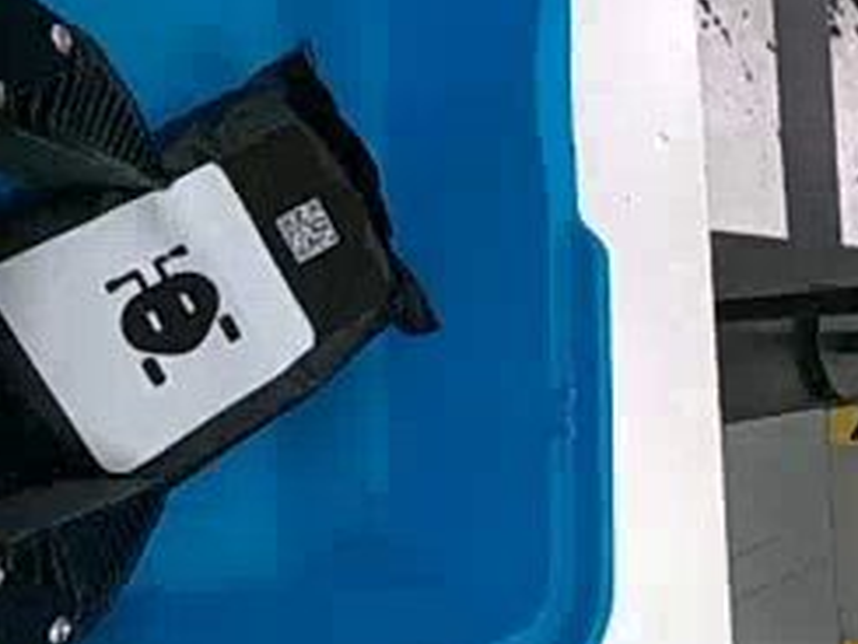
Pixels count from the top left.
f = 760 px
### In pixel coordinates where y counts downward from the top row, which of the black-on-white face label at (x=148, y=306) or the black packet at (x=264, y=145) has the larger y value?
the black-on-white face label

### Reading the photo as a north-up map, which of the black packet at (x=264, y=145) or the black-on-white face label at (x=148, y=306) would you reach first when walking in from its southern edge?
the black-on-white face label

